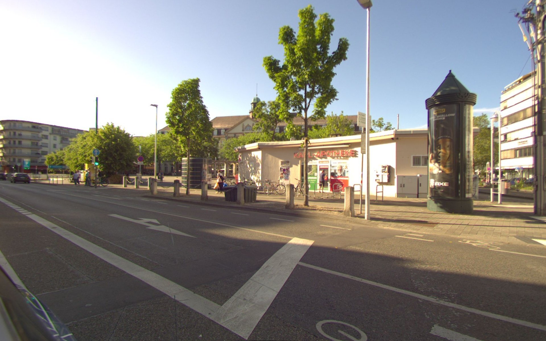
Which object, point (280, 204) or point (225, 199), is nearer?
point (280, 204)

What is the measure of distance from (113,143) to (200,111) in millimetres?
21527

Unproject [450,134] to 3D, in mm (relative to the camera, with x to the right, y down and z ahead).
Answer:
(6785, -1256, 10572)

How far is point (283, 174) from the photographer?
78.5 ft

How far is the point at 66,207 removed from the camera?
1083cm

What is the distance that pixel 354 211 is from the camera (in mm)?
9766

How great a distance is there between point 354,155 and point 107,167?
30.1m

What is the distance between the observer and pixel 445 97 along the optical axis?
10611 millimetres

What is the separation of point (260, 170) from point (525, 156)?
5321 cm

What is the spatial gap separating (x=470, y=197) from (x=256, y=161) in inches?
683

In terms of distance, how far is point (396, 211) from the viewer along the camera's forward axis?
10.6 meters

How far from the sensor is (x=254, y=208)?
11964 mm

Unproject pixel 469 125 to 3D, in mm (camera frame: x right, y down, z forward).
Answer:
(7491, -1604, 10562)

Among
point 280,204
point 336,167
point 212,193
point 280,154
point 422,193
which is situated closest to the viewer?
point 280,204

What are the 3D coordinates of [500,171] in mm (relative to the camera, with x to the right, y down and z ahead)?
(11417, 108, 13991)

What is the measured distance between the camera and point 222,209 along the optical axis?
38.5 feet

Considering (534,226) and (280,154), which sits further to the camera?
(280,154)

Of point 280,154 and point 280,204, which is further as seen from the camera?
point 280,154

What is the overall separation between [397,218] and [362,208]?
203 cm

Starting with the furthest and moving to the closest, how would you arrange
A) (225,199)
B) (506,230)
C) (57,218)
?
(225,199), (57,218), (506,230)

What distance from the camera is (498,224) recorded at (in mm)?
8194

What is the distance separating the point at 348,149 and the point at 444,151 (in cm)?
958

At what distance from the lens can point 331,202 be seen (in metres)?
13.6
